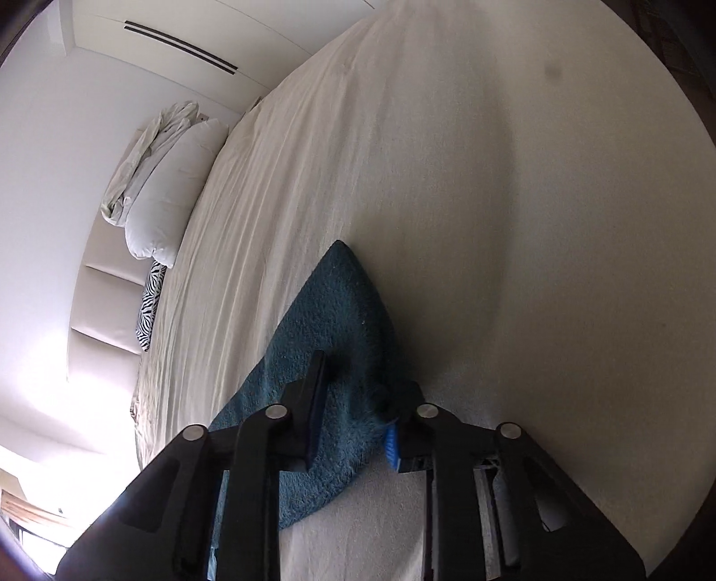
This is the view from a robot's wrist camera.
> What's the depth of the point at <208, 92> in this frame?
Somewhere near 141.9 centimeters.
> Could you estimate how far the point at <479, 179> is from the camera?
Depth: 10.3 centimeters.
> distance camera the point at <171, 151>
That's 80.9 centimeters.
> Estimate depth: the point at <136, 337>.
139.9 centimeters.
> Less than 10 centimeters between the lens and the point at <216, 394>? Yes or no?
No
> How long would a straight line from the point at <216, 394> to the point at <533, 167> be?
Best guess: 29.5 centimeters.
